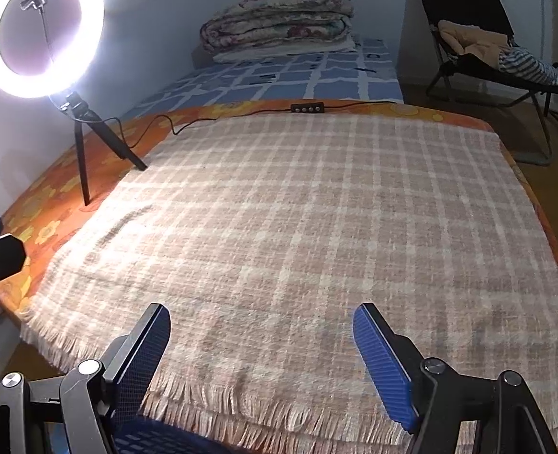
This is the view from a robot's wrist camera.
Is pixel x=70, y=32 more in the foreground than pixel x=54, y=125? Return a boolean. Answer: True
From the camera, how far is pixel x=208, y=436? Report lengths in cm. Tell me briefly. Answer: Pixel x=208, y=436 appears at a camera distance of 17.8 cm.
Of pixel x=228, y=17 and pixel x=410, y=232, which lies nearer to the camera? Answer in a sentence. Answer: In the comparison between pixel x=228, y=17 and pixel x=410, y=232, the closer to the camera is pixel x=410, y=232.
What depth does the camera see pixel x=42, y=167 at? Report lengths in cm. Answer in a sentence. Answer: As far as I can tell, pixel x=42, y=167 is 68.4 cm from the camera.
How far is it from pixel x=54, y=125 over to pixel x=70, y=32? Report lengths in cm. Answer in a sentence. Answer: The direct distance between pixel x=54, y=125 and pixel x=70, y=32 works out to 55.8 cm.
